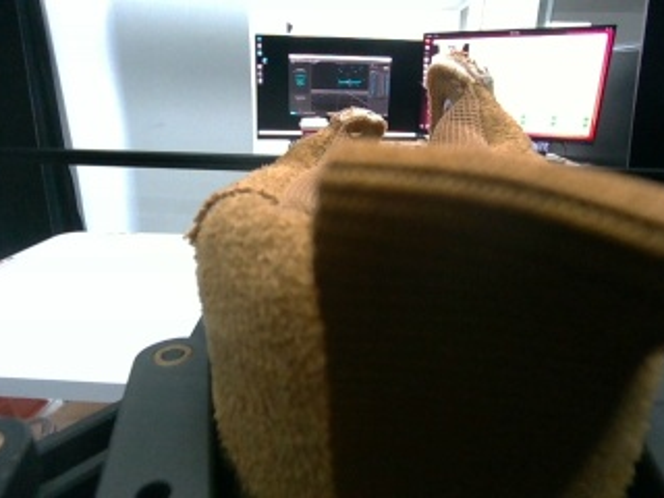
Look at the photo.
Depth estimate for point (148, 28), please. No need to be exact. Use a full sentence.
The distance between the camera and point (148, 28) comes out to 1.5 meters.
From the camera's point of view, is point (279, 135) more than 4 meters away?
no
Guess how far point (167, 32) is from the lens. No need to be exact. Use a full sentence.
The distance between the lens and point (167, 32) is 1.5 meters.
